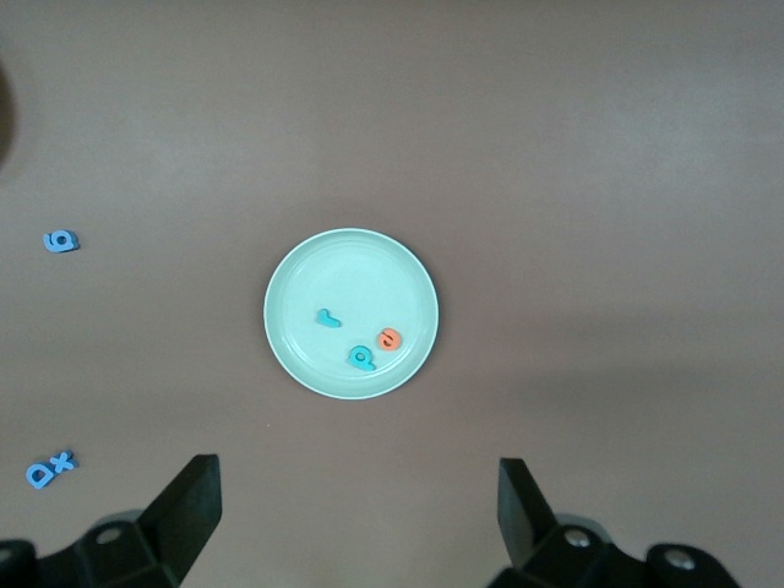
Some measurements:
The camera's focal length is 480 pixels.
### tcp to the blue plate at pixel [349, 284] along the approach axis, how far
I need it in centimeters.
~39.7 cm.

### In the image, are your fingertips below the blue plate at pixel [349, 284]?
Yes.

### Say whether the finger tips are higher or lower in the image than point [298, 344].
Lower.

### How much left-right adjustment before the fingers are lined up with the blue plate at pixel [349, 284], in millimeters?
Left 38 mm.

